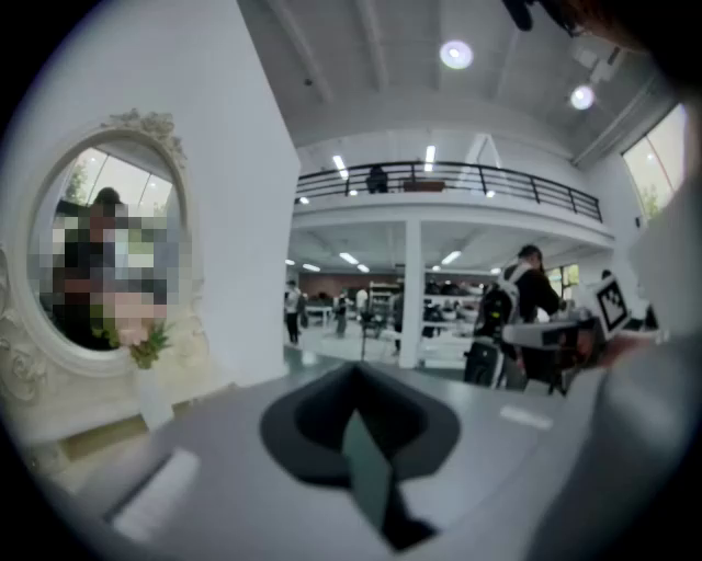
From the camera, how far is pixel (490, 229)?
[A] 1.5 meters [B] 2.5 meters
B
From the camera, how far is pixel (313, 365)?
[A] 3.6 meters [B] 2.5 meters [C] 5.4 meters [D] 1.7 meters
B
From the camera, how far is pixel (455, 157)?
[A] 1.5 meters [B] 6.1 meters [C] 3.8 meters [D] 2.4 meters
C
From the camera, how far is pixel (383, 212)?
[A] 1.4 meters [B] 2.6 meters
B
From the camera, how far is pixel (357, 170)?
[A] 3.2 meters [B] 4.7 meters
A
